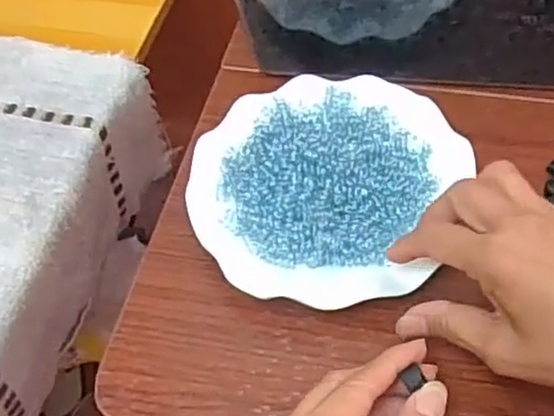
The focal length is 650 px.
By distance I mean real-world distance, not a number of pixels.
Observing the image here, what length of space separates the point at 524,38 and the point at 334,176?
0.17 m

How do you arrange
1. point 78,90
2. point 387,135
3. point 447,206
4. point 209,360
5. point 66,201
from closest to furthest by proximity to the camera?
1. point 447,206
2. point 209,360
3. point 387,135
4. point 66,201
5. point 78,90

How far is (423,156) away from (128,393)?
0.24 meters

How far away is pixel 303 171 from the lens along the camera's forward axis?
41.4 cm

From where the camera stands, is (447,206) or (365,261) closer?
(447,206)

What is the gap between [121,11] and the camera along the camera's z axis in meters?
0.66

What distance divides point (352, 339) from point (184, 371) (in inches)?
3.91

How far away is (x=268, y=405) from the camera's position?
363 millimetres

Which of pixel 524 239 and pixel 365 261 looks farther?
pixel 365 261

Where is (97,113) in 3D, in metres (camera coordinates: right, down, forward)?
(-0.144, -0.077, 0.538)

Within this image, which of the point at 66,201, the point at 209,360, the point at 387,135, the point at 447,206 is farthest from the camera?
the point at 66,201

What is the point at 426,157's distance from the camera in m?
0.43

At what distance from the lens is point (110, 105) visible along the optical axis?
547 mm

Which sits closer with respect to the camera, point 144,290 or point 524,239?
point 524,239

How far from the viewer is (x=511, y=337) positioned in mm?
301

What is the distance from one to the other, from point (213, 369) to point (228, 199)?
106 millimetres

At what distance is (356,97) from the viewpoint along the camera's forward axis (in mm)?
466

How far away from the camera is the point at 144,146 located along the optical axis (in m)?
0.61

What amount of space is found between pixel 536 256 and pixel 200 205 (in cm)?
21.2

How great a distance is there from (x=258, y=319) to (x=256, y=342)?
15 millimetres

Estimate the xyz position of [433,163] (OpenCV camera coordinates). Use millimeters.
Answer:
(107, -30, 430)

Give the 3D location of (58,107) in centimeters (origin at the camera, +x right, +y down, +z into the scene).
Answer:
(-17.7, -8.2, 54.6)

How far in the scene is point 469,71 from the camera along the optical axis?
47.5 cm
